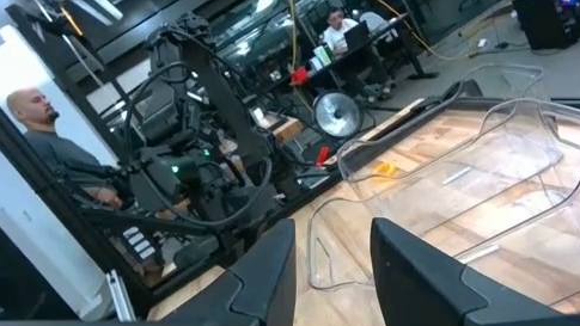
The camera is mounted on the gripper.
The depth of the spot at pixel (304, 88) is 451.5 cm.
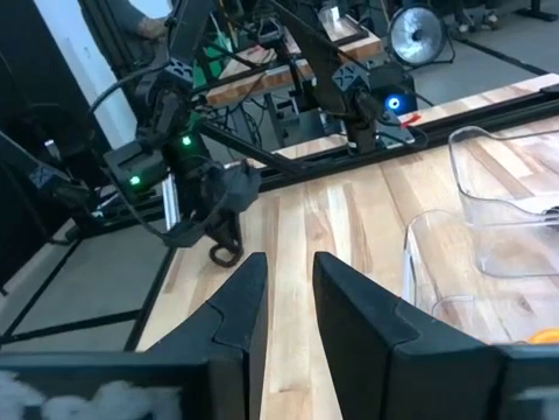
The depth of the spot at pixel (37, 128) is 246.2 cm.
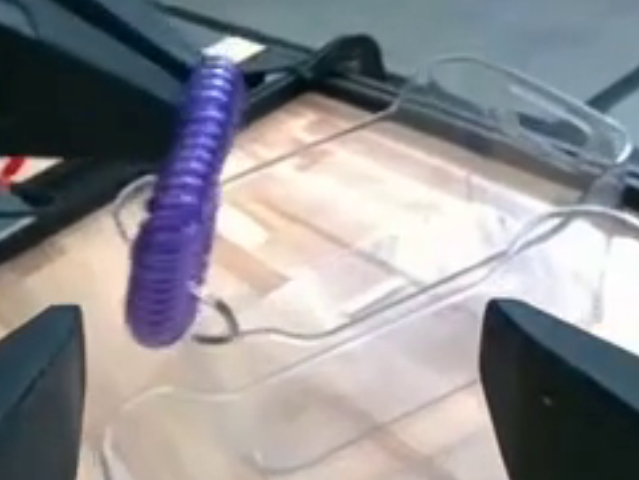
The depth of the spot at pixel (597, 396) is 8.5 cm.
